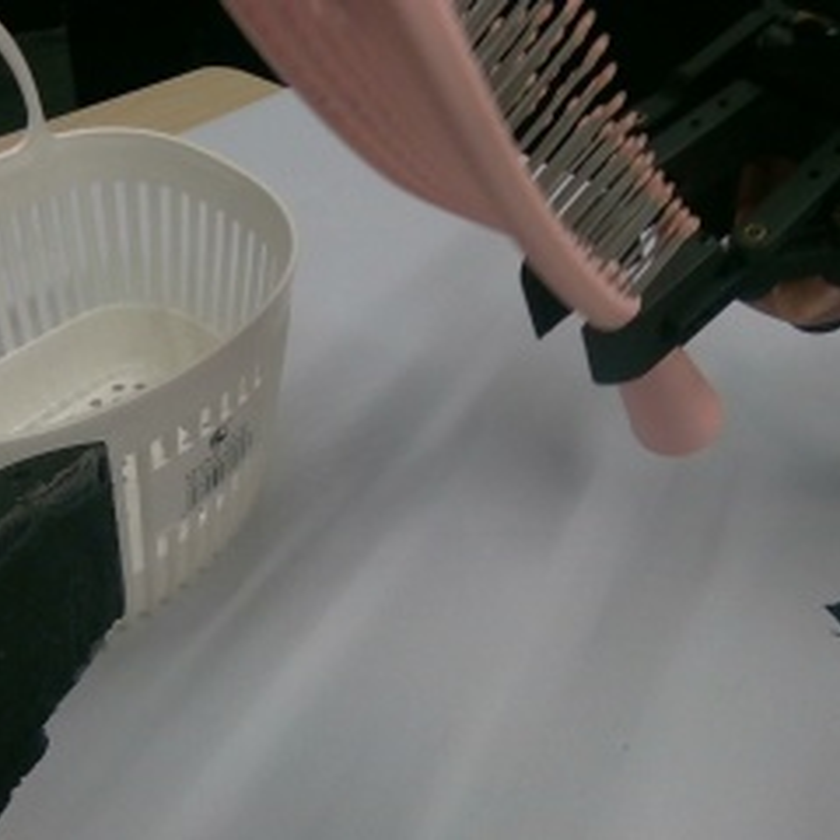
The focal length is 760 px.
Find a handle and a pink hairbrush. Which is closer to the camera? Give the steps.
Handle: pixel (673, 411), depth ≈ 23.7 cm
Pink hairbrush: pixel (460, 85), depth ≈ 9.2 cm
Comparison: 9.2 < 23.7
Closer: pink hairbrush
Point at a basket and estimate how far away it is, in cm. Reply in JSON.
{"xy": [29, 306], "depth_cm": 26.8}
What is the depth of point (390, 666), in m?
0.250
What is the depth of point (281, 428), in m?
0.319
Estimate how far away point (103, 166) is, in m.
0.261
